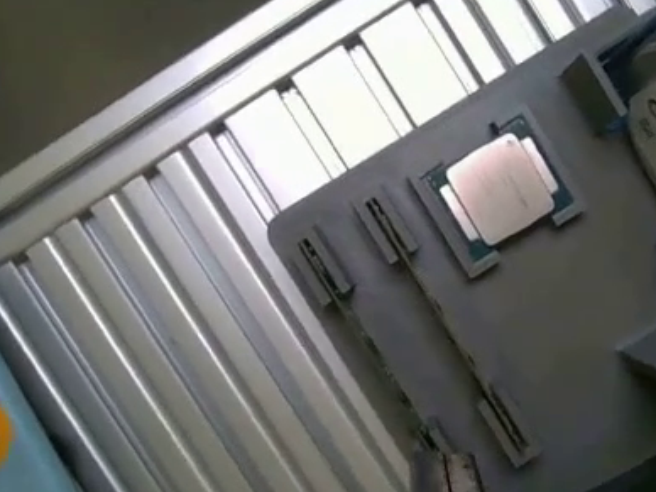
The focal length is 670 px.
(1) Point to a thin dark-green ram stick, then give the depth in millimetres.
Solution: 443,322, 315 mm
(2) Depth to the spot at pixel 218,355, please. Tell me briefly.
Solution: The estimated depth of the spot at pixel 218,355 from the camera is 342 mm.
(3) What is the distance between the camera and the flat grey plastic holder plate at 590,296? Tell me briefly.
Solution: The flat grey plastic holder plate at 590,296 appears at a camera distance of 313 mm.
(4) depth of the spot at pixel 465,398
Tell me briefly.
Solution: From the lens, the spot at pixel 465,398 is about 318 mm away.
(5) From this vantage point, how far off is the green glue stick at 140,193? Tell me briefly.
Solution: The camera can't see the green glue stick from here.
